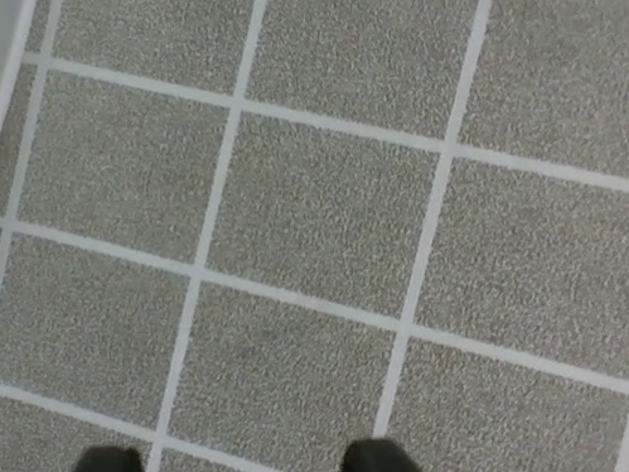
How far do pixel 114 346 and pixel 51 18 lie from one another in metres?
0.079

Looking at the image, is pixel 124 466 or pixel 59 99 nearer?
pixel 124 466

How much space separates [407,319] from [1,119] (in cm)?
10.0

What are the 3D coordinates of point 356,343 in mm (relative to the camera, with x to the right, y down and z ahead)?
(9, 23, 251)

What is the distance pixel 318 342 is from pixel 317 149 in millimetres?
42

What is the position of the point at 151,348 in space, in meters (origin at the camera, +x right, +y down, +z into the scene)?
(-0.037, 0.026, 0.261)

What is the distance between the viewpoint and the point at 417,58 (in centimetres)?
24.8

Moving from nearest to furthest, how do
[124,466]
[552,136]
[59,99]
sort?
[124,466] < [552,136] < [59,99]

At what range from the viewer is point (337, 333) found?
0.825ft

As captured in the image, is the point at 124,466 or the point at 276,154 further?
the point at 276,154

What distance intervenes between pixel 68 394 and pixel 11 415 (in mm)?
16

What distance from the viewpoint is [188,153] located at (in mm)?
259

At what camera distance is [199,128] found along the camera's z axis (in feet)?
0.848

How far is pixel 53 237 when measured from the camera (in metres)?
0.266

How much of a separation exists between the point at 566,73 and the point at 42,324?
130 mm

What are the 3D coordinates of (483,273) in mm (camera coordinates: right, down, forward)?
(35, 8, 245)

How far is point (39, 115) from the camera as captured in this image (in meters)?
0.267

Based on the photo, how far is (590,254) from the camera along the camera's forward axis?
9.47 inches

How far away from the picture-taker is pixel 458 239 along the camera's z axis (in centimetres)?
24.6

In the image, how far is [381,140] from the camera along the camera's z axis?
0.250m

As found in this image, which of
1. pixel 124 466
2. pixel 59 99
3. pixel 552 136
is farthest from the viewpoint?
pixel 59 99

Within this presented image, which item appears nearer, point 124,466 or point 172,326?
point 124,466
